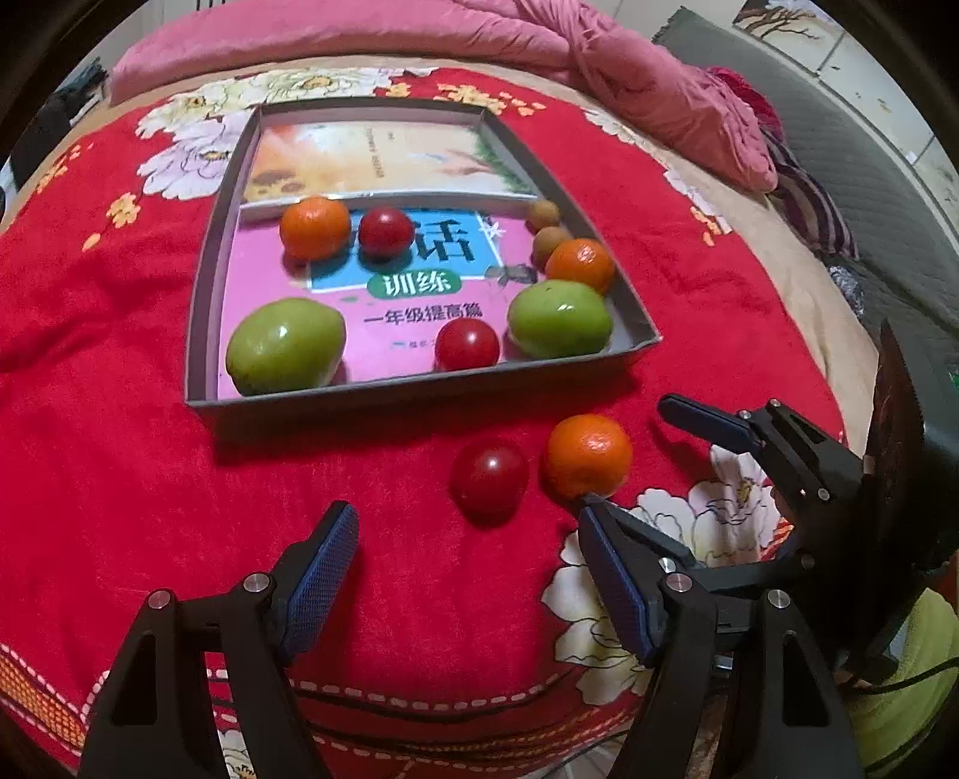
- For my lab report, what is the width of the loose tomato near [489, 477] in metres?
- 0.032 m
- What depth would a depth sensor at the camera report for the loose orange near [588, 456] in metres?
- 0.150 m
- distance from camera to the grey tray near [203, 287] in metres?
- 0.129 m
